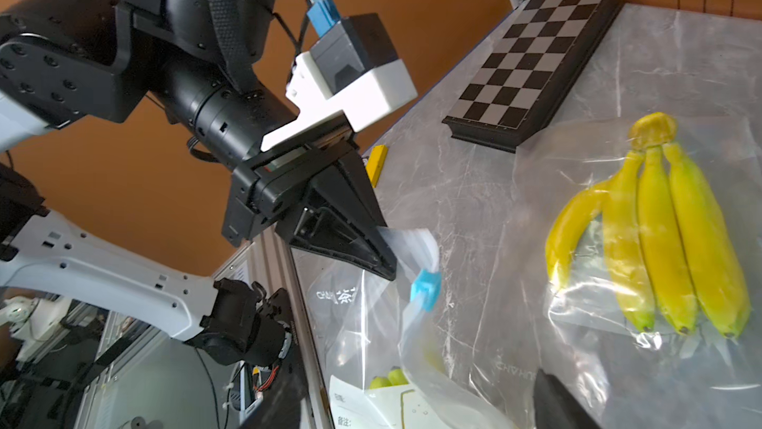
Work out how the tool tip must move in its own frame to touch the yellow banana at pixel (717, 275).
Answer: right by 24.4 cm, then down by 9.8 cm, then forward by 17.0 cm
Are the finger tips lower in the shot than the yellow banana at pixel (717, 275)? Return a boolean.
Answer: true
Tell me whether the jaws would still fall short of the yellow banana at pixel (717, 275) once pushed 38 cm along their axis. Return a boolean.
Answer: false
